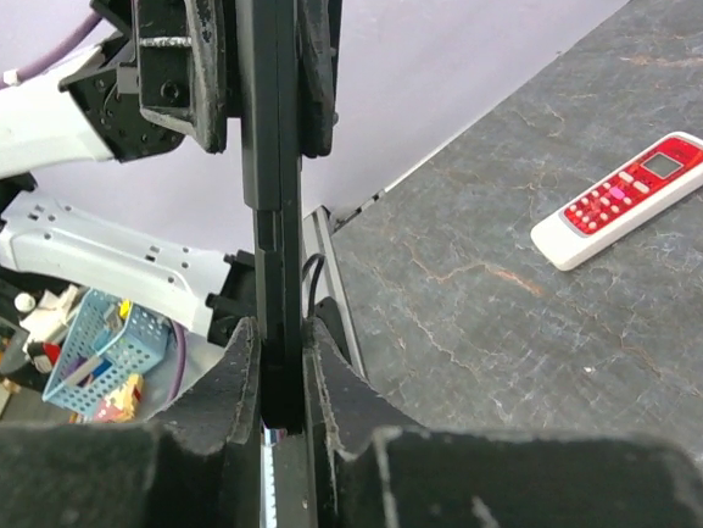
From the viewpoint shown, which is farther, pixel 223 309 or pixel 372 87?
pixel 372 87

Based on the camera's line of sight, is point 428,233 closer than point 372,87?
Yes

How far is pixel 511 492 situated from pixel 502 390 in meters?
0.389

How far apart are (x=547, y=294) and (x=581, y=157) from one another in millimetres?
151

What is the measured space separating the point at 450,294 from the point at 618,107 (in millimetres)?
232

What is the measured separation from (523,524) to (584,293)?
0.411 m

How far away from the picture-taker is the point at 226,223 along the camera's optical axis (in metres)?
0.764

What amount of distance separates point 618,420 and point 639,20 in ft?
1.456

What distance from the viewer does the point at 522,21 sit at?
0.681 metres

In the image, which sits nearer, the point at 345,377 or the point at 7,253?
the point at 345,377

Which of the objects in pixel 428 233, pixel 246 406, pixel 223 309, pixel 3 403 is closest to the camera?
pixel 246 406

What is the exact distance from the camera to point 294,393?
4.95 inches

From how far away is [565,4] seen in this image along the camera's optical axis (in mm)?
677

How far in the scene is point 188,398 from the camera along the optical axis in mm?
87

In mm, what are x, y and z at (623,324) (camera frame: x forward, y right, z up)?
(376, 181, -41)

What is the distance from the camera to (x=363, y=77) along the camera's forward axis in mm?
683

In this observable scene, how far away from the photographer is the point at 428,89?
0.706 metres

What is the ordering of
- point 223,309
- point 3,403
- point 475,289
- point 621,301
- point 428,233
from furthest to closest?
point 3,403 > point 428,233 > point 475,289 > point 223,309 > point 621,301

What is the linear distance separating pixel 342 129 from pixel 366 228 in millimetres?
150

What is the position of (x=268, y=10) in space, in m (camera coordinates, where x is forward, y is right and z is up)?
(0.099, -0.016, 0.048)

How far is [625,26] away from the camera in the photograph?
0.589 m

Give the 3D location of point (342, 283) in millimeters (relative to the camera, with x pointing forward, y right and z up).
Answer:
(621, -12, -23)

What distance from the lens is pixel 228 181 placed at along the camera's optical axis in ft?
2.394
